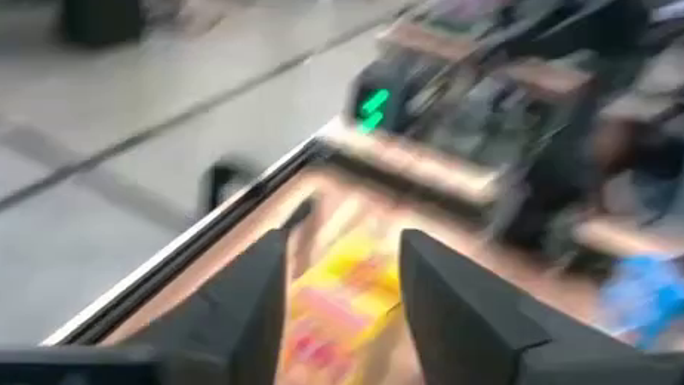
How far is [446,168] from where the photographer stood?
2.985 ft

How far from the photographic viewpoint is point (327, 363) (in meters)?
0.365

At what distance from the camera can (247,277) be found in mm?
78

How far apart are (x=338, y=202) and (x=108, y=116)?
227.2 centimetres

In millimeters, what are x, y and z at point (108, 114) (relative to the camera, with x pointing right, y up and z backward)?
(-1317, 437, -2590)

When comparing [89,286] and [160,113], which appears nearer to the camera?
[89,286]

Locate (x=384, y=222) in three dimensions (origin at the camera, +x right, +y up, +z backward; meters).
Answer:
(0.063, -0.046, -0.744)

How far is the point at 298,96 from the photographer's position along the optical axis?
3.301 m

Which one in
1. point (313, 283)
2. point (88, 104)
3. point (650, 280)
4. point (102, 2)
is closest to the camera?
point (313, 283)

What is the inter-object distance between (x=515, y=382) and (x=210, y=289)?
0.044 metres

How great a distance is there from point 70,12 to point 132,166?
1.574 m

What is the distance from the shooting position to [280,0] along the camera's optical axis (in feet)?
17.499

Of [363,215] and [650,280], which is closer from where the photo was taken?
[650,280]

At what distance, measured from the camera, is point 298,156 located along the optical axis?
0.829m

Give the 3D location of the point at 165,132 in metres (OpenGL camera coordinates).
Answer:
(-0.971, 0.328, -2.549)

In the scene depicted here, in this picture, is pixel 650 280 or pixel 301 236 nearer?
pixel 650 280

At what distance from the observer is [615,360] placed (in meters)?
0.047

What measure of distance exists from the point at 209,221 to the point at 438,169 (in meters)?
0.448

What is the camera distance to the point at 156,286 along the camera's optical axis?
1.748ft

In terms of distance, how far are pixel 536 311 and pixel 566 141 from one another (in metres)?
0.648

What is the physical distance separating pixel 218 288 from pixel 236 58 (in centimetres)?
383.6

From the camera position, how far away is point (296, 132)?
112.19 inches

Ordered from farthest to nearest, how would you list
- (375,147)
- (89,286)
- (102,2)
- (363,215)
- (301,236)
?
(102,2) → (89,286) → (375,147) → (363,215) → (301,236)
